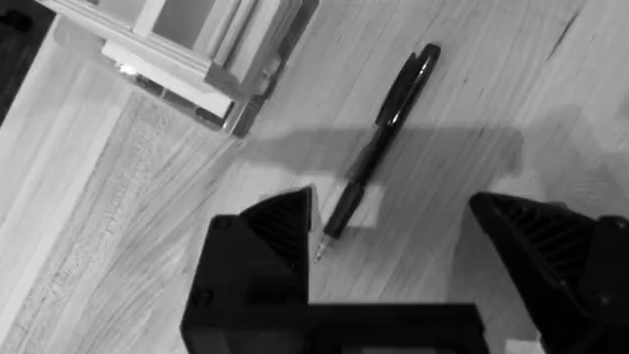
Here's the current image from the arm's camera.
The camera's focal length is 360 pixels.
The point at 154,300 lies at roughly 24.0 centimeters from the camera.
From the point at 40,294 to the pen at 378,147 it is 25.8 centimeters.
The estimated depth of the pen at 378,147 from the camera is 21.4 centimeters.
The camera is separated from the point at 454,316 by 10.0 centimeters.
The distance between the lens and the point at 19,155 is 26.5 centimeters.
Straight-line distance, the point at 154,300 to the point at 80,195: 9.3 centimeters.
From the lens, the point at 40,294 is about 25.6 centimeters away.
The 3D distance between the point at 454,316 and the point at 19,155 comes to 31.0 centimeters.
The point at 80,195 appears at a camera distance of 25.4 centimeters.
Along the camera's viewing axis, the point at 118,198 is 24.8 centimeters out.
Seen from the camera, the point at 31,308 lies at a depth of 25.7 centimeters.
